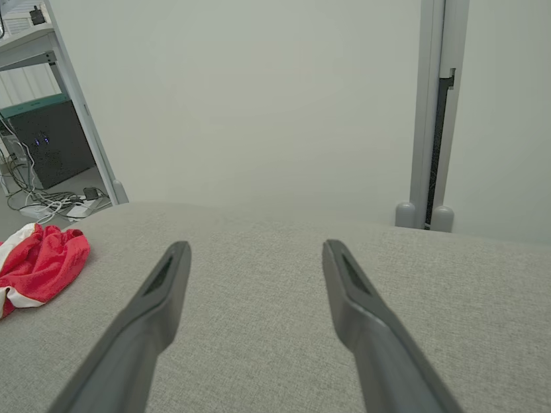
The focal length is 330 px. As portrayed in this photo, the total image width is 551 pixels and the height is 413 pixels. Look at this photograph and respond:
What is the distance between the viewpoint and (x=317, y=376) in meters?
0.229

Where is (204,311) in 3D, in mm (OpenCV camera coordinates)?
(-68, 100, 302)

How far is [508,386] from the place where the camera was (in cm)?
21.0

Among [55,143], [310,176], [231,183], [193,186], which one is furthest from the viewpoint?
[55,143]

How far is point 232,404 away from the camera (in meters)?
0.219

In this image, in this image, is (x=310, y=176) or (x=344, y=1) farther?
(x=310, y=176)

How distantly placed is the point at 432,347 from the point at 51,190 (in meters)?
2.457

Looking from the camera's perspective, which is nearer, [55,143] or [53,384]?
[53,384]

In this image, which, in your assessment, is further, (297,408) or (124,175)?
(124,175)

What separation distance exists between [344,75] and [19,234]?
0.624 m

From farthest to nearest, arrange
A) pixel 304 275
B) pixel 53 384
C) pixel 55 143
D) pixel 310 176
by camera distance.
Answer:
pixel 55 143, pixel 310 176, pixel 304 275, pixel 53 384

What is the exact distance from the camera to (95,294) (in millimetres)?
349

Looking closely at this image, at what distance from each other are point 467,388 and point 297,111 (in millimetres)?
639

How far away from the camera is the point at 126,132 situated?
1038 millimetres

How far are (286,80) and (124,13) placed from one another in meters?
0.480

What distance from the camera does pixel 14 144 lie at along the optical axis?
6.525ft

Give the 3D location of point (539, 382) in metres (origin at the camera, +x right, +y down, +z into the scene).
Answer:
(0.169, 0.113, 0.210)

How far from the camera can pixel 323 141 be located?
75.7 cm

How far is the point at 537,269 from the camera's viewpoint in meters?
0.322

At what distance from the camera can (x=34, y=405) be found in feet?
0.772

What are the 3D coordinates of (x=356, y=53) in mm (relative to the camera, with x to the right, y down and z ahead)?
(153, -292, 647)

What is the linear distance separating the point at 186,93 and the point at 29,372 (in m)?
0.749

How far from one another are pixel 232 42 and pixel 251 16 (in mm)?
73
